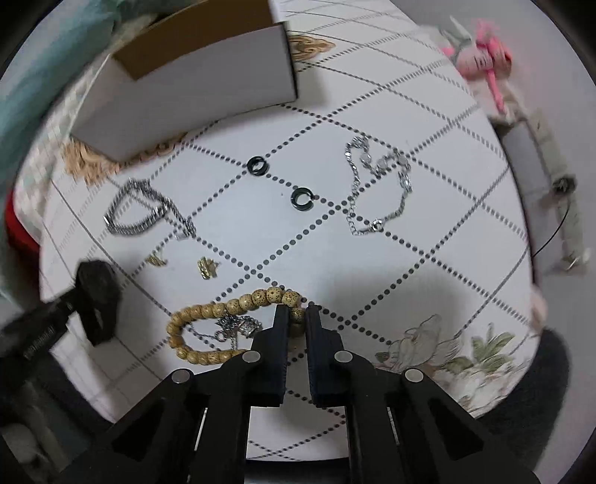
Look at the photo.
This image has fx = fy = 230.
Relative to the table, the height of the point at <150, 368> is 0.0 in.
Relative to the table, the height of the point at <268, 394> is 2.8 in.
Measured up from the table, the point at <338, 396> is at 2.7 in.
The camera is 5.4 in above the table.
